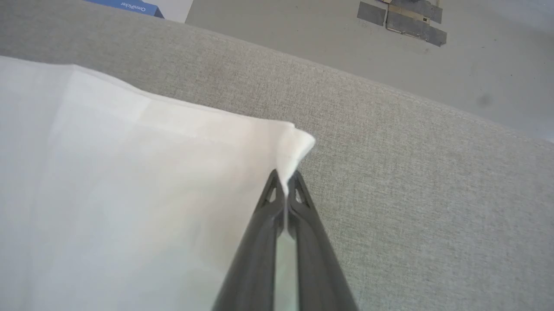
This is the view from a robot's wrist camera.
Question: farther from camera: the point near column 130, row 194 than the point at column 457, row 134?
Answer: nope

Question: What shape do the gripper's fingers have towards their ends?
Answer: Long and tapered

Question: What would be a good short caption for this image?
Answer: Gripper pinching a white cloth

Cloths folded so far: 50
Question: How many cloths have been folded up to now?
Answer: 50 cloths

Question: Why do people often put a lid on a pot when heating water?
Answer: A lid keeps the heat in, so the water boils faster.

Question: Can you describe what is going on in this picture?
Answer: A dark two-fingered gripper is pinching part of a white cloth that lies on a grey textured surface. Beyond the surface's edge there is a smooth grey area with a metal fitting, and part of a blue item shows at the top left.

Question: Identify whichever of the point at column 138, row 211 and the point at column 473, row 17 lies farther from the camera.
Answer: the point at column 473, row 17

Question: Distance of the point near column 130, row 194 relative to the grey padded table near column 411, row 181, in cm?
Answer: 16.4 cm

